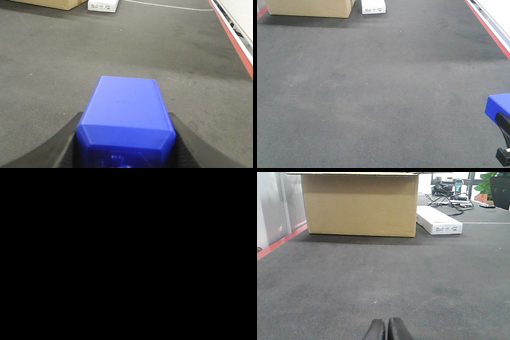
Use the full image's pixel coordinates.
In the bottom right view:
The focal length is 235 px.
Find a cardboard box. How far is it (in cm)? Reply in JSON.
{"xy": [360, 205], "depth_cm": 94.8}
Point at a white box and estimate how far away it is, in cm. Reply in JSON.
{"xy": [438, 222], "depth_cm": 106.6}
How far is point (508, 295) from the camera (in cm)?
52.7
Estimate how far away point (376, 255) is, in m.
0.77
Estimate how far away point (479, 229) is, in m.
1.16
